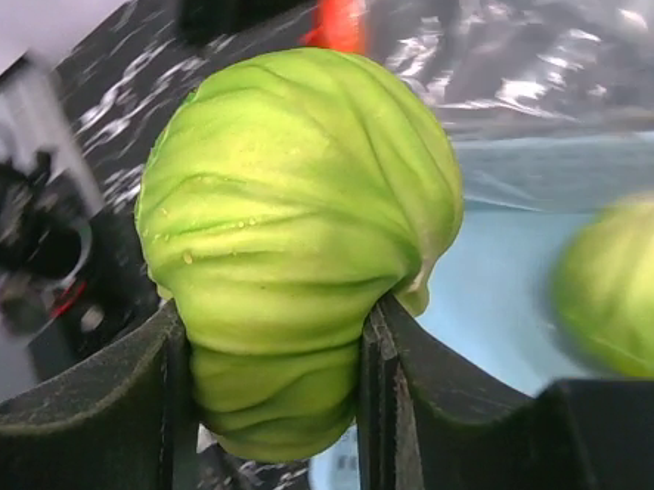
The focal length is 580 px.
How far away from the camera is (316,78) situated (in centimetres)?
11.6

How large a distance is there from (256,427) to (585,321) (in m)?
0.227

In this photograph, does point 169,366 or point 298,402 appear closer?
point 169,366

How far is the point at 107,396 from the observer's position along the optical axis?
0.075 meters

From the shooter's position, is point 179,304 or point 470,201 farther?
point 470,201

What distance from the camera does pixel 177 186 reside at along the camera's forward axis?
11.1 cm

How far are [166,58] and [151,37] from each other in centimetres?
4.5

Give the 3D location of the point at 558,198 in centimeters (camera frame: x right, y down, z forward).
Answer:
(14.6, -2.9, 36.6)

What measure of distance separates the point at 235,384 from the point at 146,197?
4.2cm

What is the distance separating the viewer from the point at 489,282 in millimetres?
384

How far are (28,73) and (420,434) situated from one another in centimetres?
76.0

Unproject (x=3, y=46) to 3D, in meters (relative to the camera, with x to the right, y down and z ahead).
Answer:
(-0.381, -0.234, 0.667)

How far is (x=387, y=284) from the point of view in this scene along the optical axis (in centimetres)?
11.7

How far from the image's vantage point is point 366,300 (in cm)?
11.5

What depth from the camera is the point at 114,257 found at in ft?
1.718

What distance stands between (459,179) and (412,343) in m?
0.046

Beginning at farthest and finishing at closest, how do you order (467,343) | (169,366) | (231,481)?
(231,481) > (467,343) > (169,366)

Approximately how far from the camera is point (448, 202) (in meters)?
0.126

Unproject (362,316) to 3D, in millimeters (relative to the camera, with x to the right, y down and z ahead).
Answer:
(7, 14, 116)

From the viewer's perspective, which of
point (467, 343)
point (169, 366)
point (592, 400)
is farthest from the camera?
point (467, 343)

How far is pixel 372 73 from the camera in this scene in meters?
0.124

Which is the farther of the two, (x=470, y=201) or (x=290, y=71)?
(x=470, y=201)

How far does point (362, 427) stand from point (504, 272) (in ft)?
0.936
